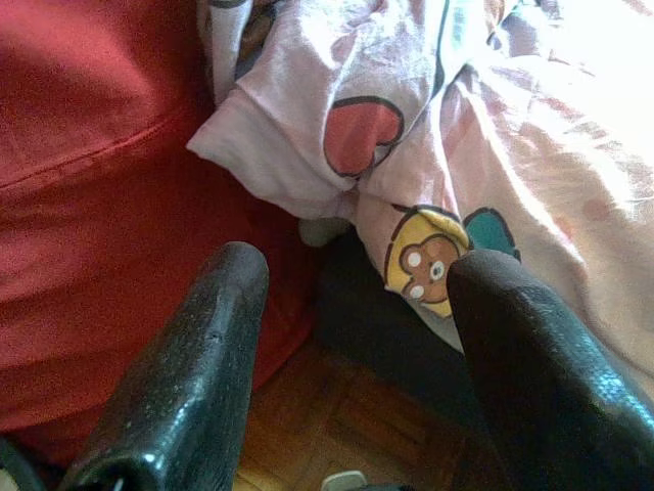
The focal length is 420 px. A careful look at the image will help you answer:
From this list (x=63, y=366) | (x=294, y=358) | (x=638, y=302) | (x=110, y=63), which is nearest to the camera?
(x=110, y=63)

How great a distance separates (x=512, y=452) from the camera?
0.238 feet

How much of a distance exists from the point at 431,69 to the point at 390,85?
0.033m

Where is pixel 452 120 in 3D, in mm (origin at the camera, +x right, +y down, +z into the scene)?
(89, -89, 292)

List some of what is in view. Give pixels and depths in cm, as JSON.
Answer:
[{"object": "parquet floor", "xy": [327, 419], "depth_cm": 58.4}]

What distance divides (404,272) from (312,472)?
0.393 meters

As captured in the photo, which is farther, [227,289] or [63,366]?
[63,366]

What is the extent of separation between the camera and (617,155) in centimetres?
26.7

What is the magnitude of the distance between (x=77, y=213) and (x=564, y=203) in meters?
0.310

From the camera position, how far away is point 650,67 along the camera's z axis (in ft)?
1.061

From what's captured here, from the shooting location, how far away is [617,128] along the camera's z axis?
0.278 m

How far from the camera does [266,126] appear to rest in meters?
0.256

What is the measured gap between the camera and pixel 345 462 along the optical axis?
1.816 feet

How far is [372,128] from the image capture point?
278mm

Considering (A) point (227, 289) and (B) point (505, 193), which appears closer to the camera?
(A) point (227, 289)

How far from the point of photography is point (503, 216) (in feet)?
0.902

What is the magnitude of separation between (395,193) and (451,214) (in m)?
0.040

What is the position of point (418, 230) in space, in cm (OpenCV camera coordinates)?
(6.2, -1.0, 28.0)
